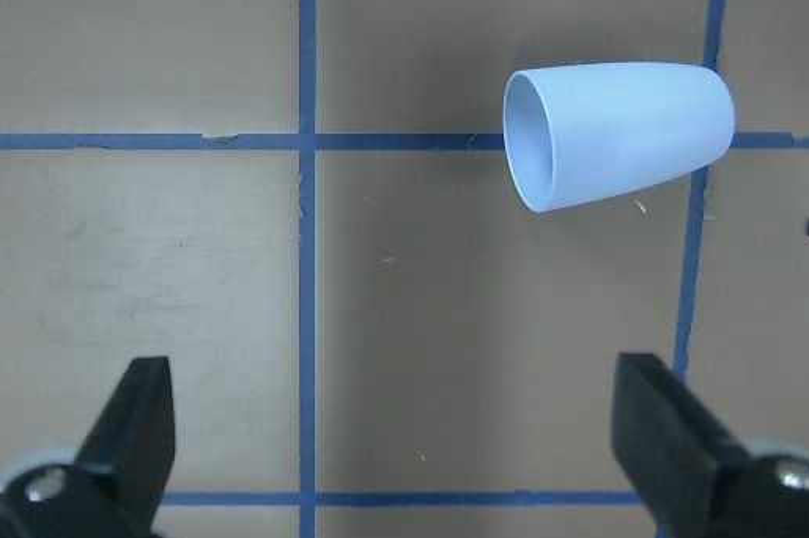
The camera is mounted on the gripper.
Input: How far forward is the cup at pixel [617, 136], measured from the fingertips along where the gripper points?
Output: 23.1 centimetres.
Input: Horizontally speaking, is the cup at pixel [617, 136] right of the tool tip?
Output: Yes.
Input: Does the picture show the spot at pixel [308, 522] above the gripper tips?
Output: No.
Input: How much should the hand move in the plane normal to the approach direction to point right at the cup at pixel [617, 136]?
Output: 12.6 centimetres to the right, then 2.3 centimetres up.
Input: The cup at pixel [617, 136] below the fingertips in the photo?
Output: No.
